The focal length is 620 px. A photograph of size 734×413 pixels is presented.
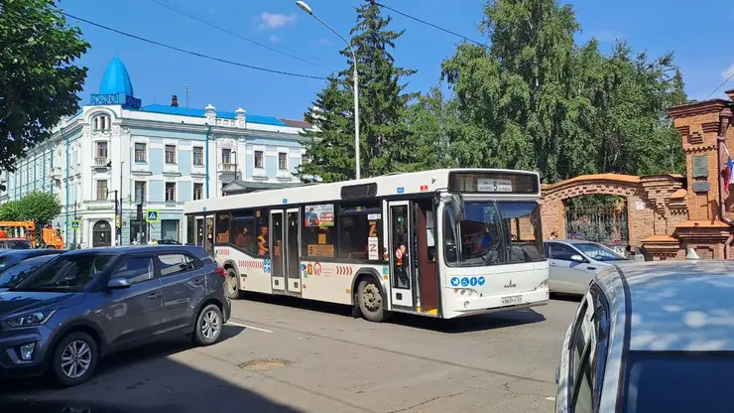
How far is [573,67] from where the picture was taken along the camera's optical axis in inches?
1286

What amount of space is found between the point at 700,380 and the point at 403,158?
33768 millimetres

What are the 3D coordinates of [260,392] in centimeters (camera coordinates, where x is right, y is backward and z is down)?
(-121, -699, 211)

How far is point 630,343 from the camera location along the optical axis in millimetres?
2188

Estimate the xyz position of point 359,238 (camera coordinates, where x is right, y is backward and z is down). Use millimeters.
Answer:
(-148, -12281, 641)

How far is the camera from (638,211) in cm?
2033

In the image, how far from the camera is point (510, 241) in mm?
10750

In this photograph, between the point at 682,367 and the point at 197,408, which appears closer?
the point at 682,367

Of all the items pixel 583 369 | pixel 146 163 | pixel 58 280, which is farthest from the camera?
pixel 146 163

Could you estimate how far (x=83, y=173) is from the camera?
55.3 metres

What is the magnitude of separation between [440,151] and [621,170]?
15.0m

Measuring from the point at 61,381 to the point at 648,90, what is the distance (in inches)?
1495

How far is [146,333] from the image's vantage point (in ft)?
28.3

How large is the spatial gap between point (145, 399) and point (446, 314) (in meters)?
5.08

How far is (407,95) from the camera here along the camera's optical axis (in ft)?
116

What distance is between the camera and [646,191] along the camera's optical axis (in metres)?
20.1

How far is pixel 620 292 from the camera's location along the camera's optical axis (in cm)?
261

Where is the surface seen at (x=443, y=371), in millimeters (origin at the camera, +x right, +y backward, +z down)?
(965, -7750, 2073)

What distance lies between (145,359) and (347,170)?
2596cm

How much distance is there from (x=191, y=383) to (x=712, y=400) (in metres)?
6.52

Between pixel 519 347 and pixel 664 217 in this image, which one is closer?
pixel 519 347

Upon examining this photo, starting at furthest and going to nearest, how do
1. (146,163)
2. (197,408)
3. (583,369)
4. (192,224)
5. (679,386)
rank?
(146,163) → (192,224) → (197,408) → (583,369) → (679,386)

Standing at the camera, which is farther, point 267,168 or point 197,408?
point 267,168
